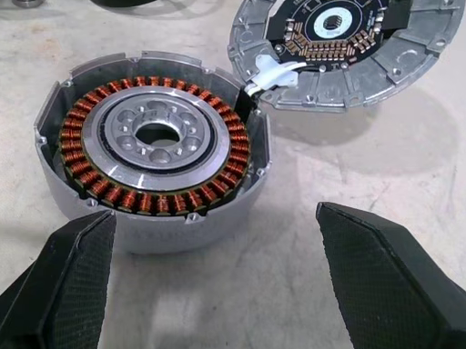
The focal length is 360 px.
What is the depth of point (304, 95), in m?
0.117
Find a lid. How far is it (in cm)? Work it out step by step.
Location: (331, 44)
Endpoints: (229, 44), (447, 44)
Size in the image = 447 - 229 = 218 px
Physical size ≈ 7.0 cm
Distance = focal length × physical size / size in the image = 360 × 7.0 / 218 = 11.6 cm
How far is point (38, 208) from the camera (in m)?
0.122
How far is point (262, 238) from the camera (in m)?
0.123
